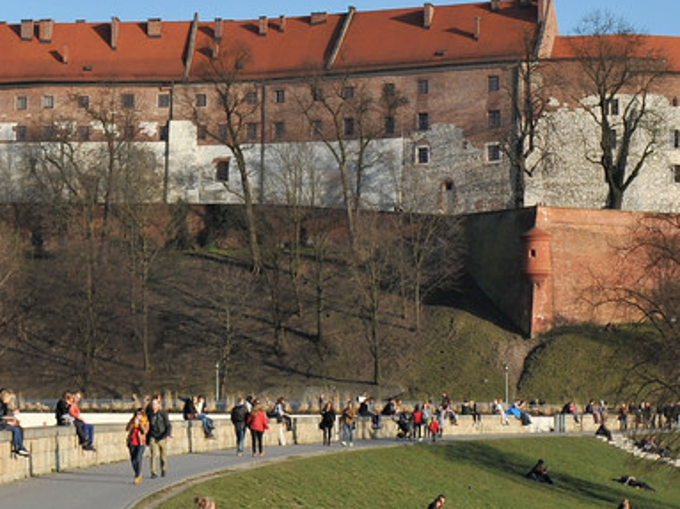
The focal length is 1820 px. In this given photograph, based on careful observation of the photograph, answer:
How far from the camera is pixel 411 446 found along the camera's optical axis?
48.5 m

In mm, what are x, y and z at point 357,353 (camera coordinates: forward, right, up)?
(79083, 746, -4320)

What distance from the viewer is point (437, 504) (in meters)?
28.4

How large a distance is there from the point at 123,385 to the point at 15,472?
46.8m

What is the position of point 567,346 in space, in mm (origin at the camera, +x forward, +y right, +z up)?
(80382, 9886, -4049)

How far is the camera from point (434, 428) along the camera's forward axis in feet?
172

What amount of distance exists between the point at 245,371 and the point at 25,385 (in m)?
9.46

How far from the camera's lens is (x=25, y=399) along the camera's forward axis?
236 feet

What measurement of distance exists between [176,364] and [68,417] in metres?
41.0

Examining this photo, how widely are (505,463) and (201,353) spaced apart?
3145 centimetres

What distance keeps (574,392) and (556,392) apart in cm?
74

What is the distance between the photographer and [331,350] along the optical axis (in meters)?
79.6

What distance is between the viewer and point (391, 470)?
134 ft

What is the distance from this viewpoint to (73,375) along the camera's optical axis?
7693cm

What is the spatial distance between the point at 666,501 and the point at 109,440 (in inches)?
710

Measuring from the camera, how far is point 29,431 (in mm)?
34640

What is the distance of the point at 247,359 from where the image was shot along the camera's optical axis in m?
79.0

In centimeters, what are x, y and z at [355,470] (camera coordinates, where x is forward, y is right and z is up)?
(3859, 33, -459)
